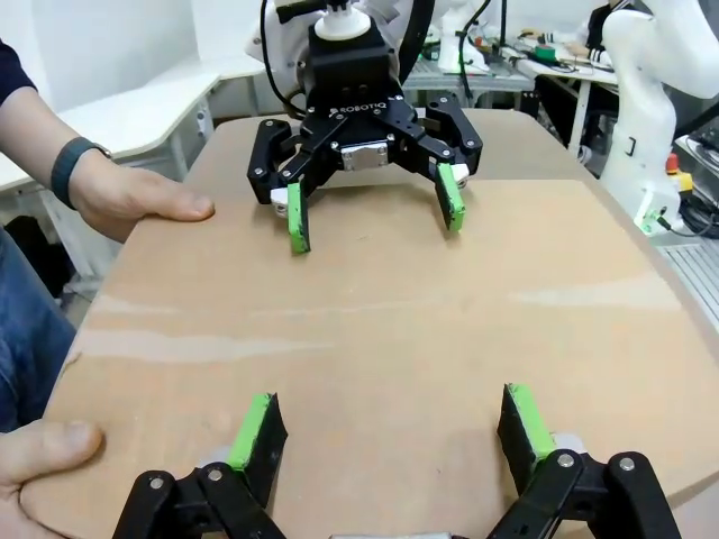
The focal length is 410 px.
### Which is more close to camera, the surface at (x=492, y=97) or the surface at (x=164, y=345)?
a) the surface at (x=164, y=345) b) the surface at (x=492, y=97)
a

### camera to the surface at (x=187, y=94) distance pls
a) 57.1 inches b) 21.1 inches c) 34.7 inches
c

### closer to camera: the surface at (x=530, y=156) or the surface at (x=352, y=143)?
a) the surface at (x=530, y=156) b) the surface at (x=352, y=143)
b

### dist the surface at (x=528, y=404) to the surface at (x=164, y=345)?
a) 2.8 inches b) 6.2 inches
b

